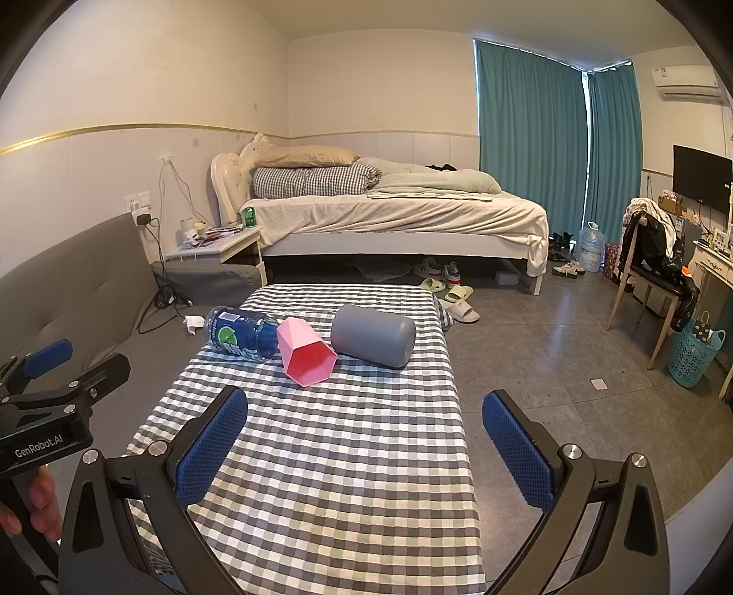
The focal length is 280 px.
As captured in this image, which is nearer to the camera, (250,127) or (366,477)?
(366,477)

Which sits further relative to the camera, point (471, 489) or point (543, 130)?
point (543, 130)

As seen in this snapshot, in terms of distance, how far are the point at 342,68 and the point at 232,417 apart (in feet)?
11.389

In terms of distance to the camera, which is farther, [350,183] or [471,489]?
[350,183]

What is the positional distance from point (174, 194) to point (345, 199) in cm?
102.1

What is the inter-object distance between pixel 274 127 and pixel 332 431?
292.5 centimetres

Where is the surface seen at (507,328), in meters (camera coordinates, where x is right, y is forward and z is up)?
(0.740, 1.356, -0.114)

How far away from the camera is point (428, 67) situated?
2215 mm

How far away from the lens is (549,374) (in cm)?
102.1

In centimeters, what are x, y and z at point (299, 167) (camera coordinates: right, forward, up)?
(-46.7, 175.2, 96.7)

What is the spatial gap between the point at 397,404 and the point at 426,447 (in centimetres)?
7.0

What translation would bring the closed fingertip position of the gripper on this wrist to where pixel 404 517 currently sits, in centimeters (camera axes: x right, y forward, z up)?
(3.1, 6.4, -14.6)

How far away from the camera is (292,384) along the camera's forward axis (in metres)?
0.355

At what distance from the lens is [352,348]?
0.380m

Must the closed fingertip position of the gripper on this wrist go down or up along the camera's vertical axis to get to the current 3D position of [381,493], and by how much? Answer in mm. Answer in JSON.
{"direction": "down", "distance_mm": 134}

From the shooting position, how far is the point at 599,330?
1.275 metres

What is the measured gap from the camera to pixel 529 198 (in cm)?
277.6

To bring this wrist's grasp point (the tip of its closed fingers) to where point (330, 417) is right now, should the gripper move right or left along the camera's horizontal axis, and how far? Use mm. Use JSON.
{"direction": "left", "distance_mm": 44}

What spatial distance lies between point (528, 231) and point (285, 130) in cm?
263.6

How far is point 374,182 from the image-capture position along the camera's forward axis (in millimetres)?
1919

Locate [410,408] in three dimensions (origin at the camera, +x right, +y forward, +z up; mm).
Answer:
(50, 314, -119)

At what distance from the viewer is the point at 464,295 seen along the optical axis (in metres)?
1.620

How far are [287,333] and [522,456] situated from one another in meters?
0.334

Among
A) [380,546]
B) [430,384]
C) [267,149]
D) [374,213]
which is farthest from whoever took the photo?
[267,149]

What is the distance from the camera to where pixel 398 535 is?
0.178 metres

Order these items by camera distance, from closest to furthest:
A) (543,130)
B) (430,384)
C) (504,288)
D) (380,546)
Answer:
(380,546), (430,384), (504,288), (543,130)

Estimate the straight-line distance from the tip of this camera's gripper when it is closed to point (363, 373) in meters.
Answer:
0.249
